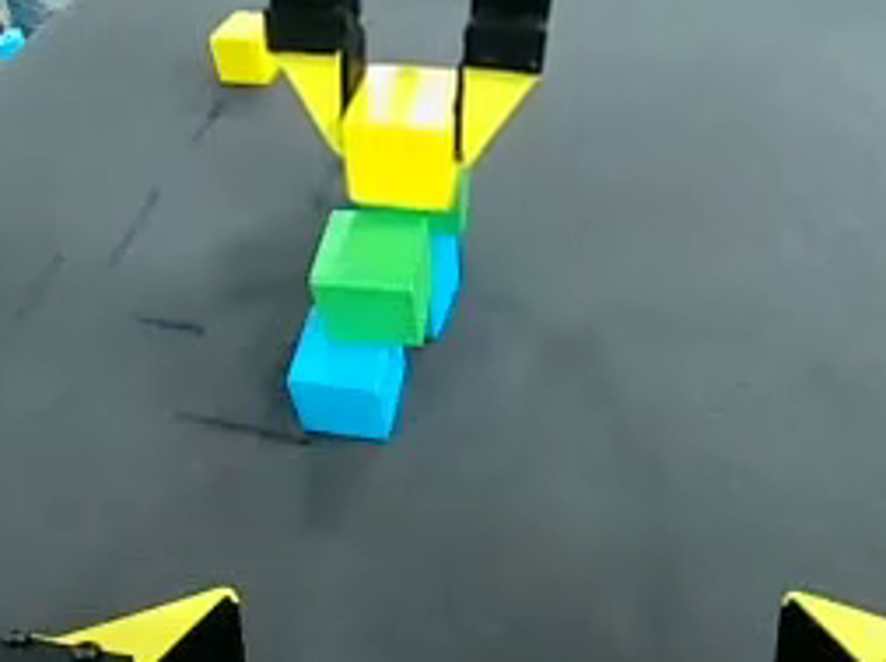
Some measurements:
Of the left or right border of the picture, which does the small yellow cube at <243, 57> sit away from?
Right

To set a block down between the small yellow cube at <243, 57> and the green cube at <376, 250> in the image, which side of the small yellow cube at <243, 57> should it go on, left or right?
Right

